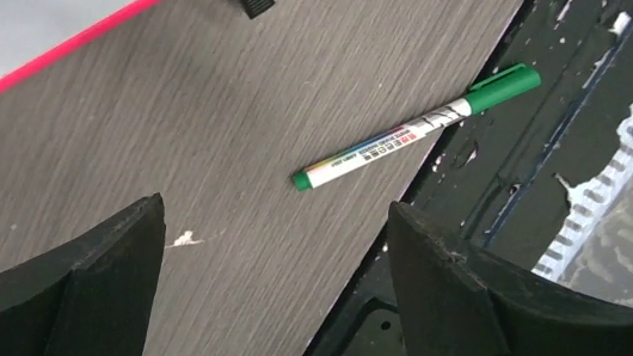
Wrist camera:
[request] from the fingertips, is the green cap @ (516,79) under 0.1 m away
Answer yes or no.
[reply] no
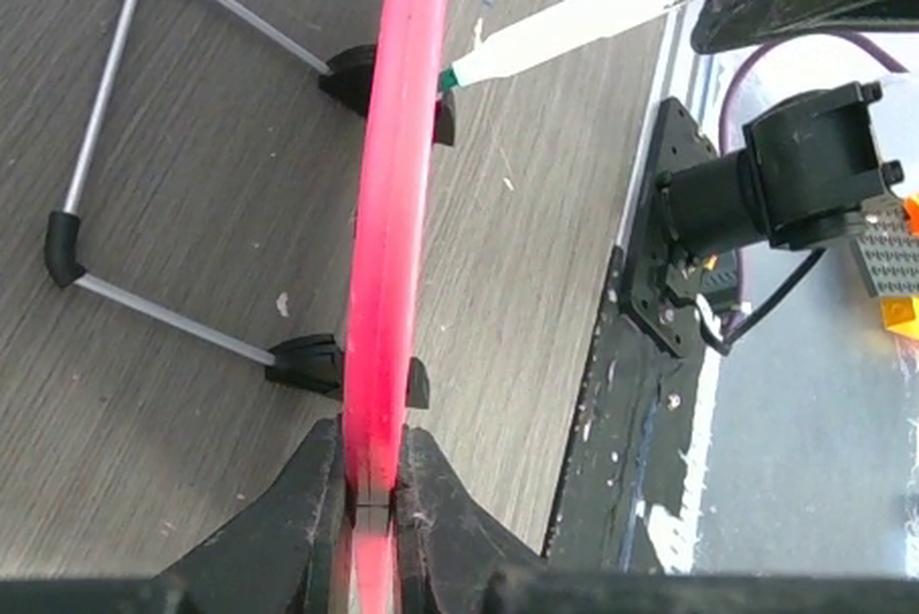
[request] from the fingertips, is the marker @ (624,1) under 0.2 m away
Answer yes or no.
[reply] yes
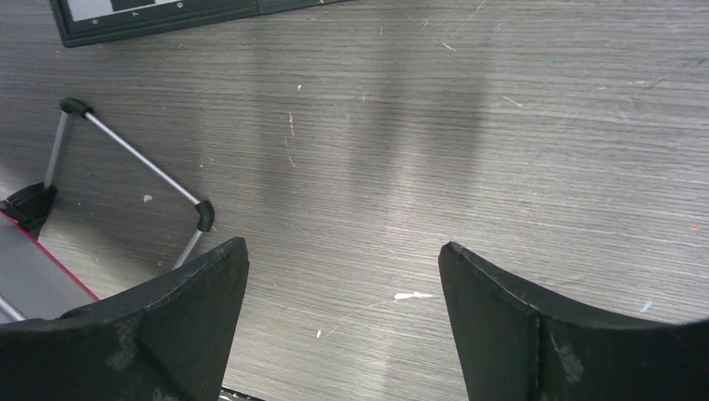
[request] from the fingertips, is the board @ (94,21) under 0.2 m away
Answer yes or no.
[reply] no
